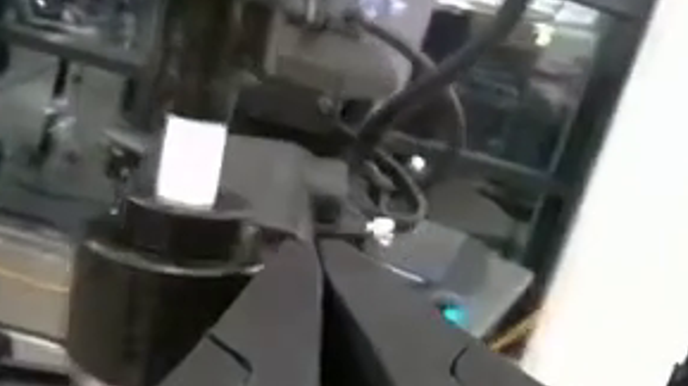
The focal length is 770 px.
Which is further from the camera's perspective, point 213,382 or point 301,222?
point 301,222

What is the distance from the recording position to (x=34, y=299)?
279.3 cm

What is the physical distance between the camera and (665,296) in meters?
3.229

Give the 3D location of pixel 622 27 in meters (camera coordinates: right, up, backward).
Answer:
(1.178, 0.718, -3.472)

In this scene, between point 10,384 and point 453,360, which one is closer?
point 453,360

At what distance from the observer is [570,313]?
3.493 m

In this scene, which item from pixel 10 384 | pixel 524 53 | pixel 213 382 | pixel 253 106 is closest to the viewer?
pixel 213 382

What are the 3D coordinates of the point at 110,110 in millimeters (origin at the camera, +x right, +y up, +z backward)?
(-1055, 368, -3352)

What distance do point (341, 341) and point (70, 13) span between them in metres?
3.462

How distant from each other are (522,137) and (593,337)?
90.4cm

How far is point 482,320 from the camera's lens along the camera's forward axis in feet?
4.450

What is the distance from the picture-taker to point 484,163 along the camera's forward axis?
3662 mm

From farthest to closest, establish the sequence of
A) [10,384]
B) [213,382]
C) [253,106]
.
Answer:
1. [253,106]
2. [10,384]
3. [213,382]

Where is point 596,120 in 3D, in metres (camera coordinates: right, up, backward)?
(1.078, 0.324, -3.535)

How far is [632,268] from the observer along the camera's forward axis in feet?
10.877

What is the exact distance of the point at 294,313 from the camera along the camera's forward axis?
0.082 meters

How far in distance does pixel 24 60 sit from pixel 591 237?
256.0 centimetres

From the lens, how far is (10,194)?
10.958 ft

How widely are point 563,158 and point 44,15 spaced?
242.3 centimetres

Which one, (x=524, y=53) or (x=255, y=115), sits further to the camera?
(x=524, y=53)

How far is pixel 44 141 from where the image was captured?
130.84 inches

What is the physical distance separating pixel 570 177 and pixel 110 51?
7.004ft

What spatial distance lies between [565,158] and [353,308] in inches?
146.39
